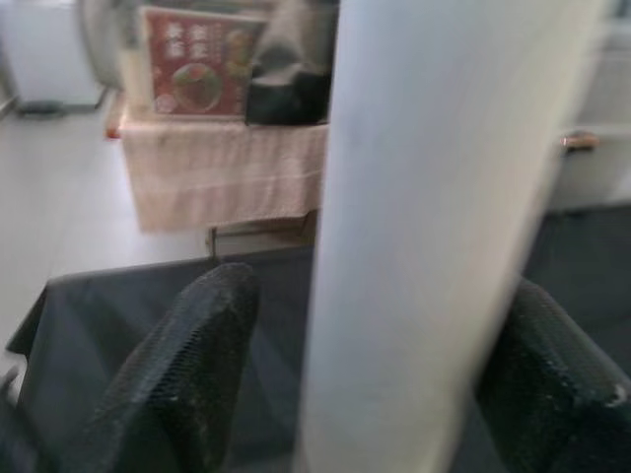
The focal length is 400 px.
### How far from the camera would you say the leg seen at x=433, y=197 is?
The camera is 52 mm from the leg seen at x=433, y=197.

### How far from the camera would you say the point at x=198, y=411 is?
The camera is 62 mm from the point at x=198, y=411.

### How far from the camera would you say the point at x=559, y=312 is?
The camera is 75 mm from the point at x=559, y=312.

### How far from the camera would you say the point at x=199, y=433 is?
The camera is 62 mm from the point at x=199, y=433.

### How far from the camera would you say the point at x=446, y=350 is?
The camera is 62 mm from the point at x=446, y=350.

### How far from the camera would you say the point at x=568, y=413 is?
The camera is 61 mm from the point at x=568, y=413.

